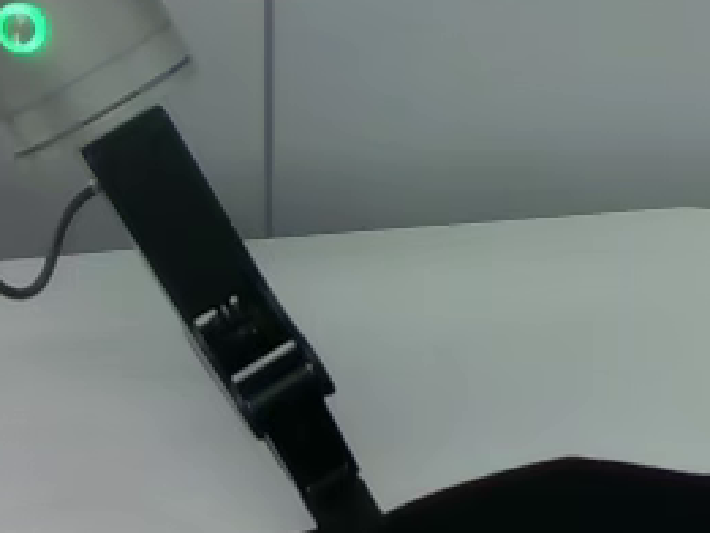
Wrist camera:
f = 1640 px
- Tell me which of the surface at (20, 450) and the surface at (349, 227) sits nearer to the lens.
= surface at (20, 450)
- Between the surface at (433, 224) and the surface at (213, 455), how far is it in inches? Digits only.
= 10.6
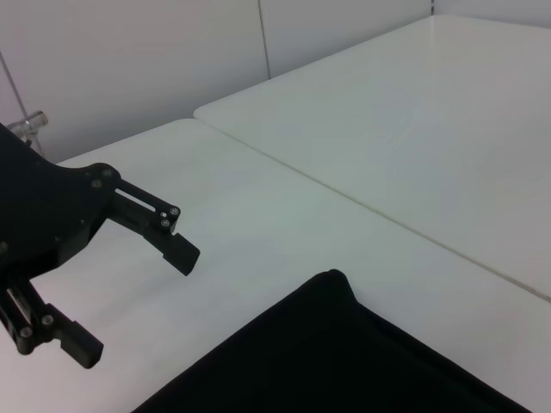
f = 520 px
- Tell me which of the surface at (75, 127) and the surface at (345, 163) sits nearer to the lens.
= surface at (345, 163)
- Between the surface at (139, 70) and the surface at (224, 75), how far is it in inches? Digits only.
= 5.6
